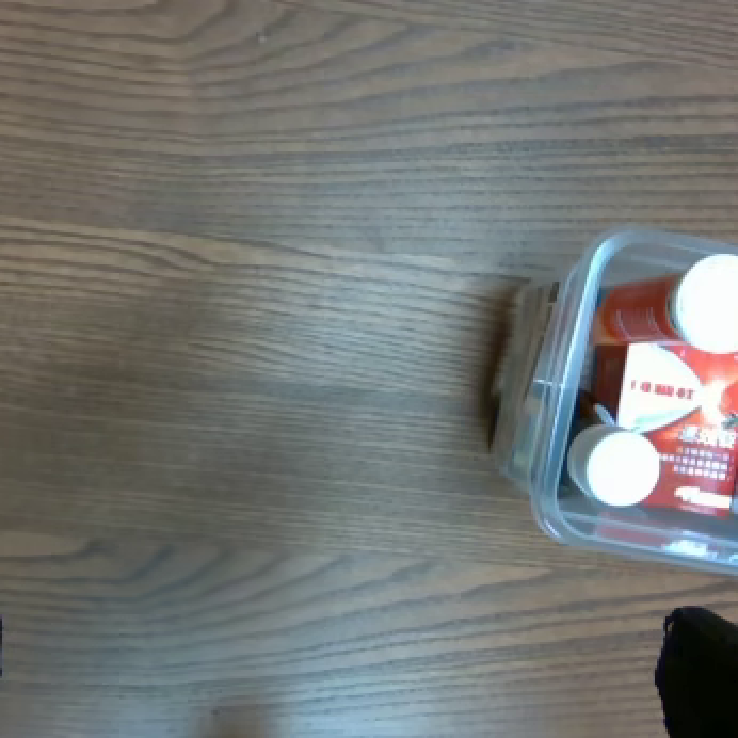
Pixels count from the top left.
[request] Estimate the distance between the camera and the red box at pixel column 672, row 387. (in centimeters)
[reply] 34.6 cm
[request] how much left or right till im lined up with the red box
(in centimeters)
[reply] Right: 17.3 cm
